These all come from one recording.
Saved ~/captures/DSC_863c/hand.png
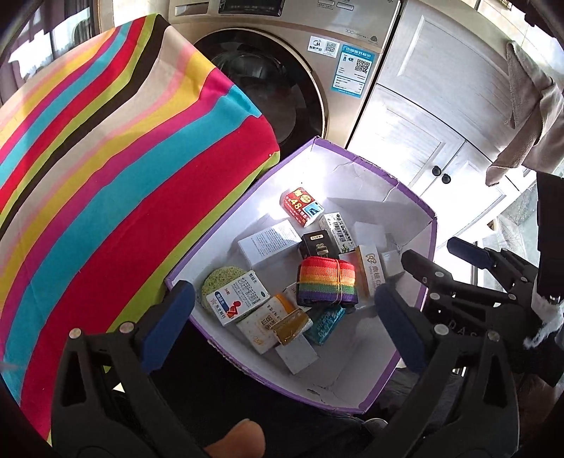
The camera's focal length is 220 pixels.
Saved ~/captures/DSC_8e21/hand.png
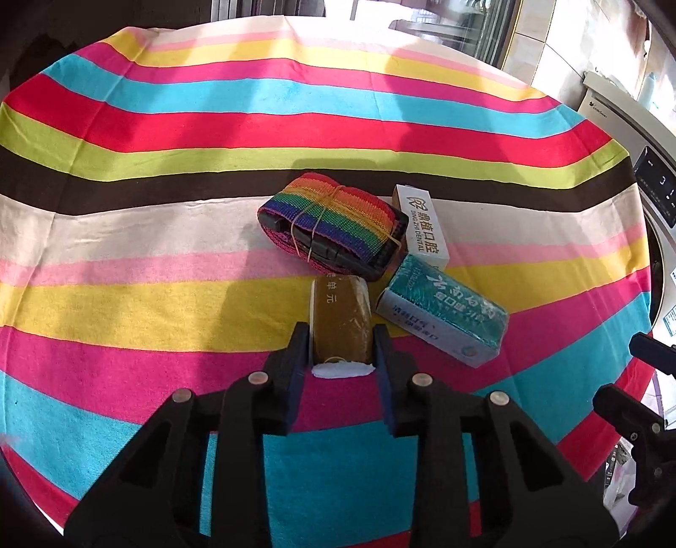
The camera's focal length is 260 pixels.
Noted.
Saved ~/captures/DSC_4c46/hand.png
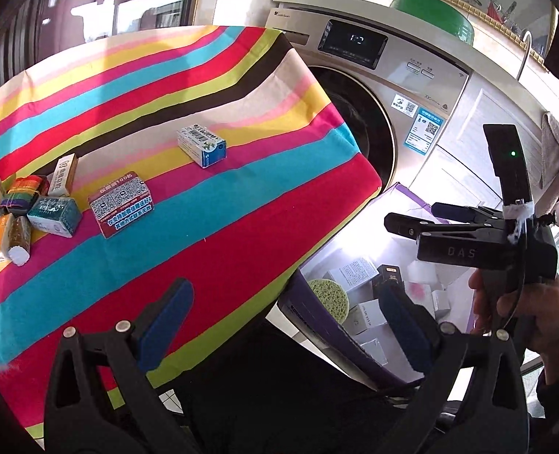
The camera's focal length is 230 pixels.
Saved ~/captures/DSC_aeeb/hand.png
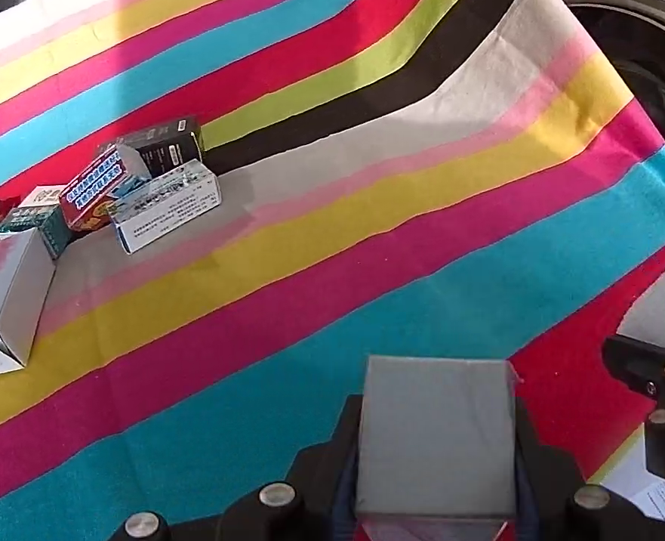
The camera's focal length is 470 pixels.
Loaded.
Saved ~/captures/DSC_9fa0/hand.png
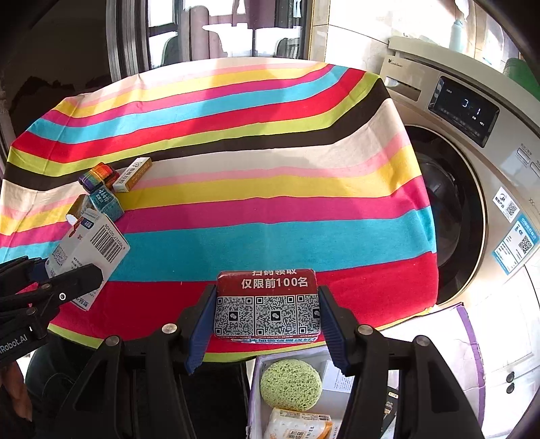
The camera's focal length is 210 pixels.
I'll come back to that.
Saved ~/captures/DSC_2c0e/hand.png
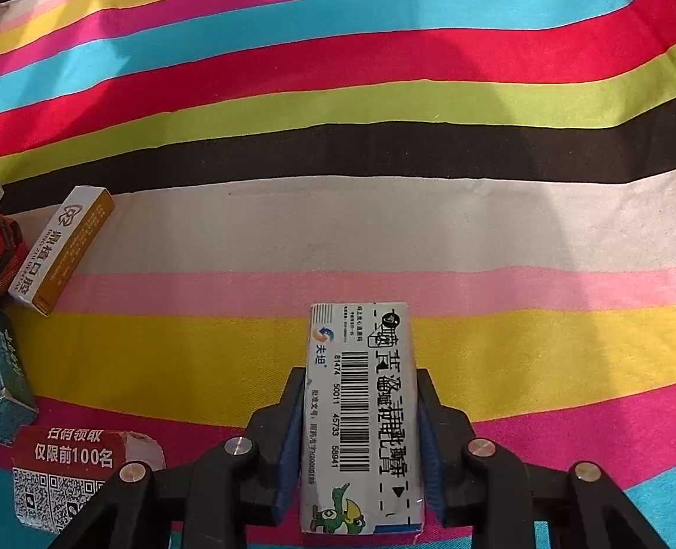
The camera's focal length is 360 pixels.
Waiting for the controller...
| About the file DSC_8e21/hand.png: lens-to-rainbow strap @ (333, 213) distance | 138 millimetres |
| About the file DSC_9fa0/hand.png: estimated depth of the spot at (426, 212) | 210 millimetres |
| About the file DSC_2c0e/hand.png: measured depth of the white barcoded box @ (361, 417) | 93 millimetres |
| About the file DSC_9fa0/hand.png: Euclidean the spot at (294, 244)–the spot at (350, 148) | 210 millimetres |
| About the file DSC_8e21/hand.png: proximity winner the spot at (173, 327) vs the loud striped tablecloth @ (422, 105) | the spot at (173, 327) |
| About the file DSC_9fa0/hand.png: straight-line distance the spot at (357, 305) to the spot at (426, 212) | 165 millimetres |
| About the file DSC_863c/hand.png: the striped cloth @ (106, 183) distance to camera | 185 millimetres |
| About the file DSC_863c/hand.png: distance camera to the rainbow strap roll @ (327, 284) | 243 millimetres |
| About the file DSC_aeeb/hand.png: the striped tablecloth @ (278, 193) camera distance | 302 millimetres |
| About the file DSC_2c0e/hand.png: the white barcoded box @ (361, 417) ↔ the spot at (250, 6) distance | 332 millimetres |
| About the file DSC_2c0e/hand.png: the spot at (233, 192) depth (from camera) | 179 millimetres |
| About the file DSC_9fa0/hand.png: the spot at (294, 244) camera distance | 201 millimetres |
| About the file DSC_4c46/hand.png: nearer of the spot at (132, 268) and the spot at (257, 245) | the spot at (132, 268) |
